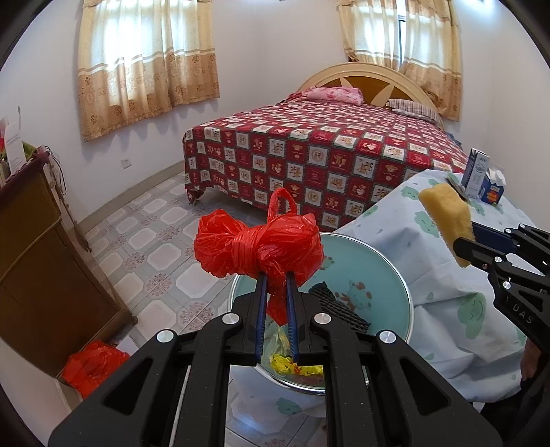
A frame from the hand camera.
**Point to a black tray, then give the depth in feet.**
I can't spot any black tray.

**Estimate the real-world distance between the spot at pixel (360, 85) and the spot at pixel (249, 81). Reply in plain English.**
About 4.7 feet, straight-line.

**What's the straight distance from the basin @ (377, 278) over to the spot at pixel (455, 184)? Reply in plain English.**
Looks like 1.3 feet.

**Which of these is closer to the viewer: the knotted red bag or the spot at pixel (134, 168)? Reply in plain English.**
The knotted red bag, by the look of it.

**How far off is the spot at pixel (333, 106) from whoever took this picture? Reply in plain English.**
Maybe 5.5 feet.

